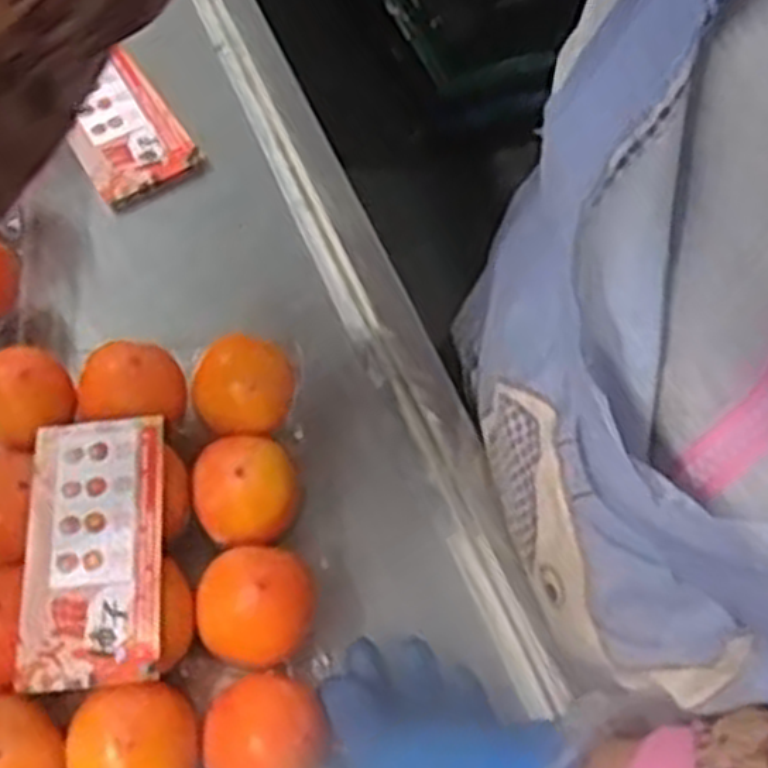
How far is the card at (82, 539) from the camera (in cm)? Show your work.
Edges: (96, 421), (87, 690)
True size: about 10.0 cm
Size in the image = sqrt((96 - 87)^2 + (690 - 421)^2) = 269 px
Focal length: about 1100 px
Distance from the camera = focal length * true size / size in the image = 1100 * 10.0 / 269 = 40.9 cm
